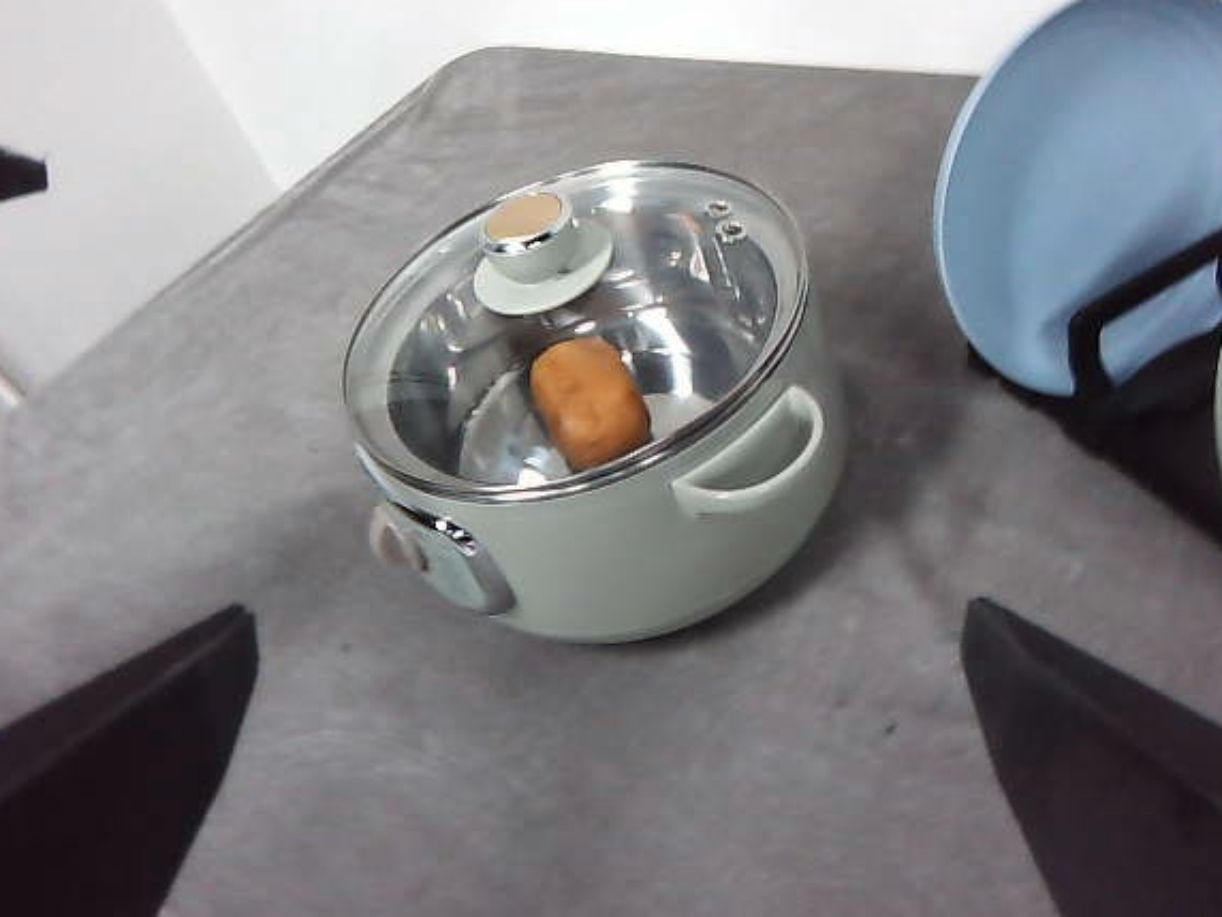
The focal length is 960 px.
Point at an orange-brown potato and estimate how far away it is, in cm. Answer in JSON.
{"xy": [588, 402], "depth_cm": 48.6}
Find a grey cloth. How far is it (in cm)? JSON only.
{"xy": [778, 757], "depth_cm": 42.6}
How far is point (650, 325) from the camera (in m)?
0.556
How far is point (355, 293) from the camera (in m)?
0.802
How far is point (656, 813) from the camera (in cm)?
42.6
